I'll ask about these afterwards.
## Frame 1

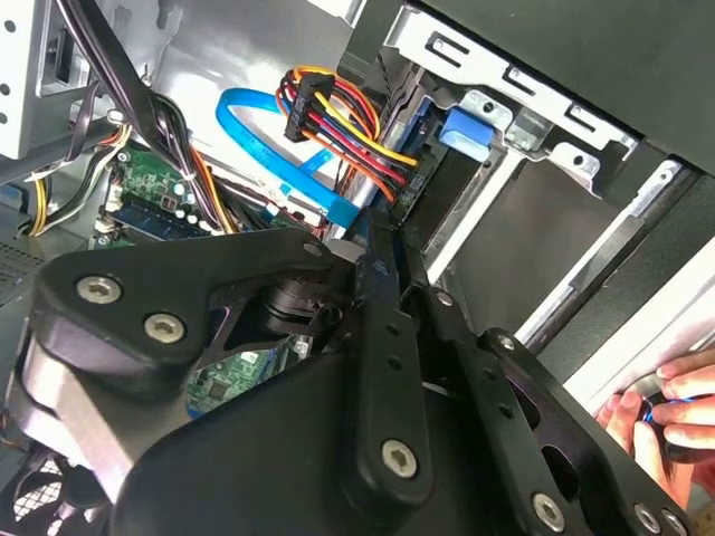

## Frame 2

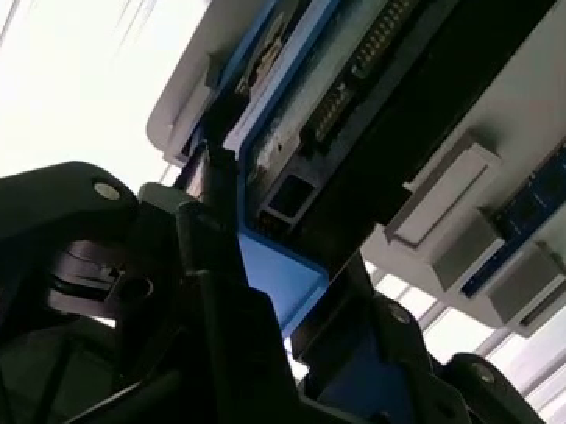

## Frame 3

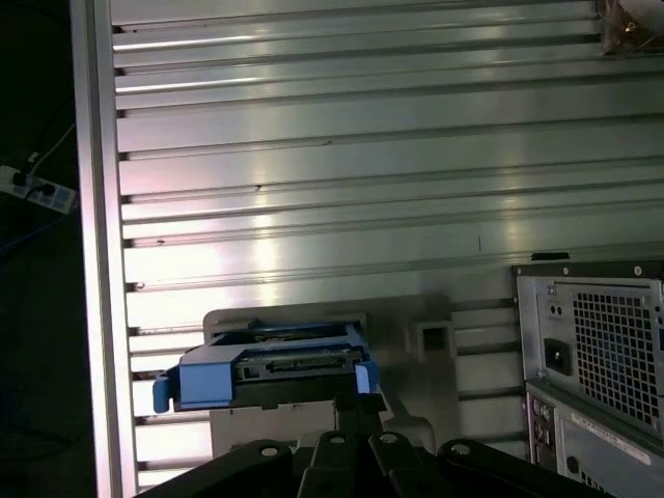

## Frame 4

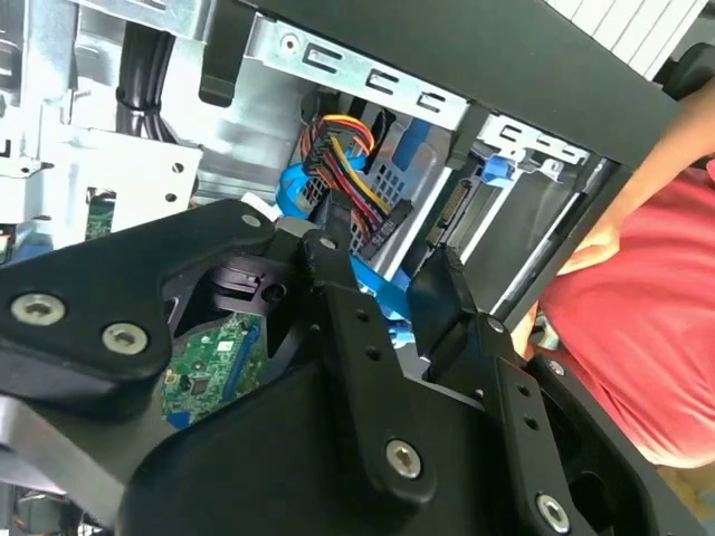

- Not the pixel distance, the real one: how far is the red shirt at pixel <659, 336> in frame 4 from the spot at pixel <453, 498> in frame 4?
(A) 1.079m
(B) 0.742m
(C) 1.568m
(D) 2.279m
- (B)
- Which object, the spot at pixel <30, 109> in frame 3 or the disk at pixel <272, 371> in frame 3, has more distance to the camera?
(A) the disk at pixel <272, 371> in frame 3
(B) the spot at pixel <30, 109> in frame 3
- (B)
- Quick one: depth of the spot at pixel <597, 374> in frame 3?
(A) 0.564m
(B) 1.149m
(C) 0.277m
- (C)
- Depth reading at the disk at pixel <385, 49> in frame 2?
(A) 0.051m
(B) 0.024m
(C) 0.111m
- (C)
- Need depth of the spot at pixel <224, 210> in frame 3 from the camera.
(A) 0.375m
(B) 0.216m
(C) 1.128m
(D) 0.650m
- (A)
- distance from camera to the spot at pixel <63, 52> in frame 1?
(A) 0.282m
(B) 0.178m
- (A)
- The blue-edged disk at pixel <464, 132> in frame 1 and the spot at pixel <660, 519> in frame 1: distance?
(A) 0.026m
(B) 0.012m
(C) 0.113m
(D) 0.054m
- (C)
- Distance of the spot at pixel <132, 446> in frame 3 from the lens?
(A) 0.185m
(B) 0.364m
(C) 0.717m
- (B)
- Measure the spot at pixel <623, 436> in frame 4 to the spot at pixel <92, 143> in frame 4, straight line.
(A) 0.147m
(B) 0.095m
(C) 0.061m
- (A)
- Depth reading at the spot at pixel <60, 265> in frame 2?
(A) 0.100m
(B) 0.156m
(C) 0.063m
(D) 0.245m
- (A)
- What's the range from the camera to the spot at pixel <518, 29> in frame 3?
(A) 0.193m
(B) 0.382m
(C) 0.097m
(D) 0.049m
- (B)
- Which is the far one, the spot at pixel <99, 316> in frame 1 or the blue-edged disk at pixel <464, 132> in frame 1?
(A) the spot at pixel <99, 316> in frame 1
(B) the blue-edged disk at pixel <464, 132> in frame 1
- (B)
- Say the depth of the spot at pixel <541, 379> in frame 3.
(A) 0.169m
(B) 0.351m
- (B)
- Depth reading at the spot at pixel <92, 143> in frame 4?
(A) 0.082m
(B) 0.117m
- (B)
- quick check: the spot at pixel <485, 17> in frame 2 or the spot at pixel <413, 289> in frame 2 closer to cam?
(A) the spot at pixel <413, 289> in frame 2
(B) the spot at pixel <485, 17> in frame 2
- (B)
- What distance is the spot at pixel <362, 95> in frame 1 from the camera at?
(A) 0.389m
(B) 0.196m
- (B)
